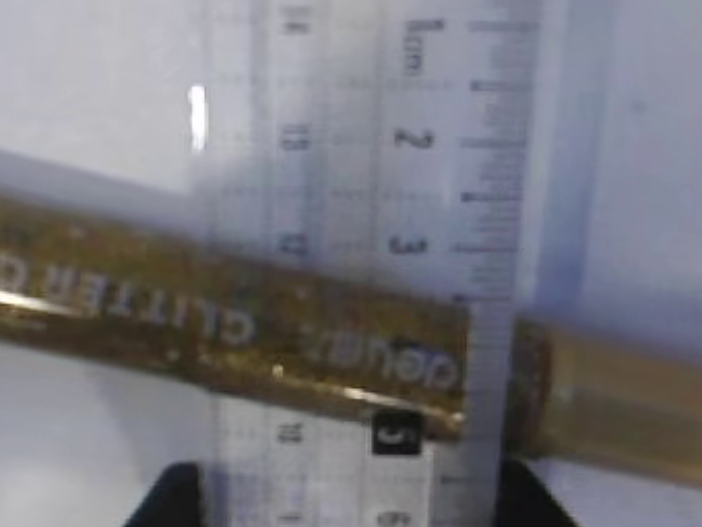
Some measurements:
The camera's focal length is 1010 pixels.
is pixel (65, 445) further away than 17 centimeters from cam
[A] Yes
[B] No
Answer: [B]
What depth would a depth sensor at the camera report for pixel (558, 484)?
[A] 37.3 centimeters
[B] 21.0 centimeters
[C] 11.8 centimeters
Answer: [C]
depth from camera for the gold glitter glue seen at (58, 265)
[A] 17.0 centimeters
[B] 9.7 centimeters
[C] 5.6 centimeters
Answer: [B]
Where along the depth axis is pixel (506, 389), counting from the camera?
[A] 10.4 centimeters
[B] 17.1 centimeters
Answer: [A]
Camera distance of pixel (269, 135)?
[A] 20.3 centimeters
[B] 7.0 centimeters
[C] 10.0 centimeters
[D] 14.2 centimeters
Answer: [C]
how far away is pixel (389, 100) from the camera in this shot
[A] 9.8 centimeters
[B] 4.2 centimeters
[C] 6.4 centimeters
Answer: [A]
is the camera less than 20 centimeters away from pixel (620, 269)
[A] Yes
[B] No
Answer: [A]
